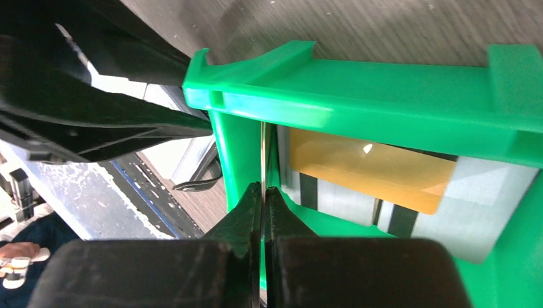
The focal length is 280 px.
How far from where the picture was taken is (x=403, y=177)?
0.14m

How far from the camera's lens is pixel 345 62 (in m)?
0.14

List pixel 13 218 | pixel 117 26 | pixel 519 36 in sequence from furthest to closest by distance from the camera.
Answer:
1. pixel 13 218
2. pixel 117 26
3. pixel 519 36

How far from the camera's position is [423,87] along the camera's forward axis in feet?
0.34

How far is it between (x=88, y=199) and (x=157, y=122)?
466mm

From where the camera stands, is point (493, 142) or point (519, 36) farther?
point (519, 36)

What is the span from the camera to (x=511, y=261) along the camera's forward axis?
4.88 inches

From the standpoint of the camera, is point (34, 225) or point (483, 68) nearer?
point (483, 68)

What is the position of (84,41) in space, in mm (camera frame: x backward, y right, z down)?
(-149, -100, -60)

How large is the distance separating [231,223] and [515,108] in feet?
0.27

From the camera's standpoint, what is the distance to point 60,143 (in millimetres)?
135

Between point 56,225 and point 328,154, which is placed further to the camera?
point 56,225

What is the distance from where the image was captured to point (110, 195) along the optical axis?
436 millimetres

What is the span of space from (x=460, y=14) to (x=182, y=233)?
371mm

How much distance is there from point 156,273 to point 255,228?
0.06 m

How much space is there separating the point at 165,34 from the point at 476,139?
207 mm

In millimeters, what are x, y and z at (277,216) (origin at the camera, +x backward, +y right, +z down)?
(-97, 2, 22)

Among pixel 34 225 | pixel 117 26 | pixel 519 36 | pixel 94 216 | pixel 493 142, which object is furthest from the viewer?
pixel 34 225

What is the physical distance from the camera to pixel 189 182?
22.6 centimetres

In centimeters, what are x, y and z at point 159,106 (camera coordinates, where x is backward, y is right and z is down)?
(-15.2, -6.1, -2.6)

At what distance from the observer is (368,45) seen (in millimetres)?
140

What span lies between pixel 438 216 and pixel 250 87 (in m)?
0.12

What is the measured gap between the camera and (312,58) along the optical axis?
0.514ft
